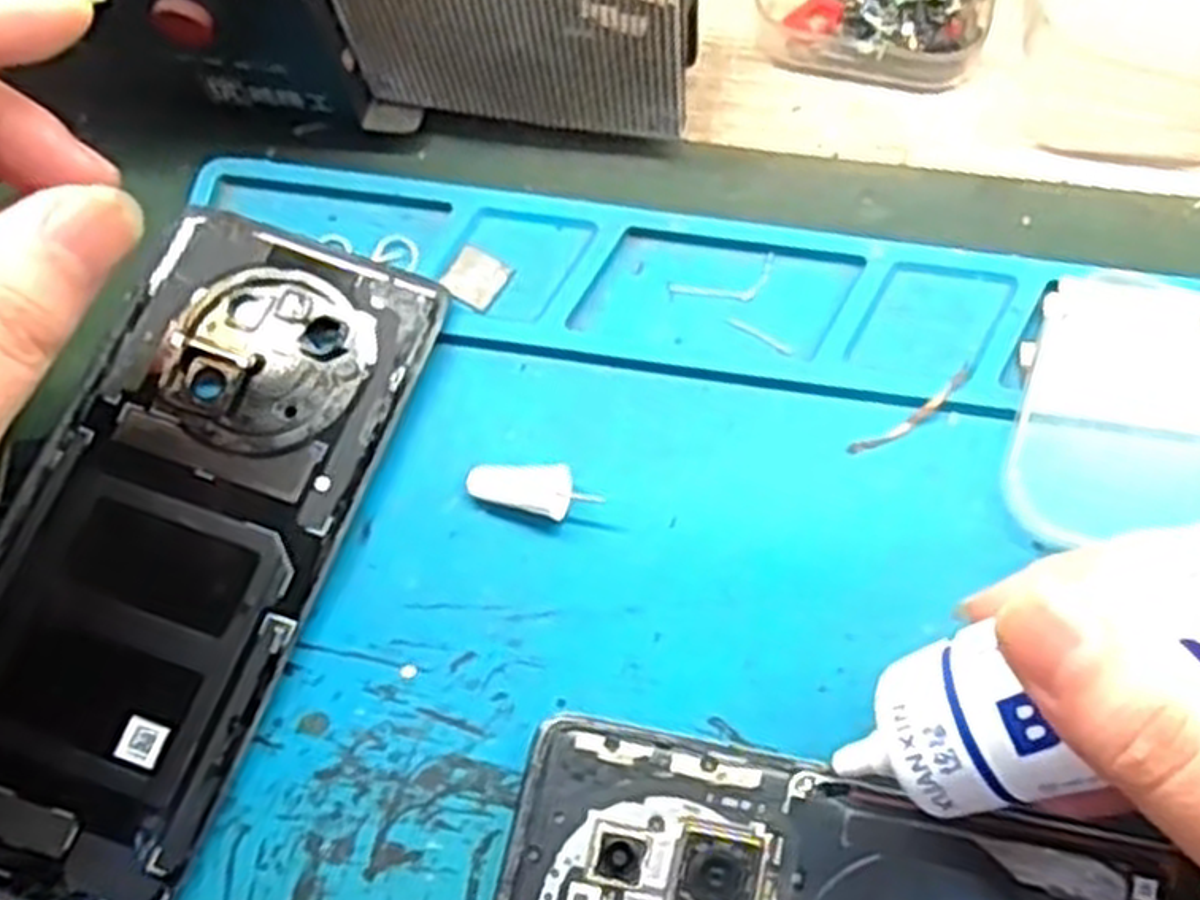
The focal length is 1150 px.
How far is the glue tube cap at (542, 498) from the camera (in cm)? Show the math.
Endpoints: (467, 496), (601, 496)
Physical size ~ 3.0 cm
Size in the image = 601 - 467 = 134 px
Distance = focal length * physical size / size in the image = 1150 * 3.0 / 134 = 25.7 cm
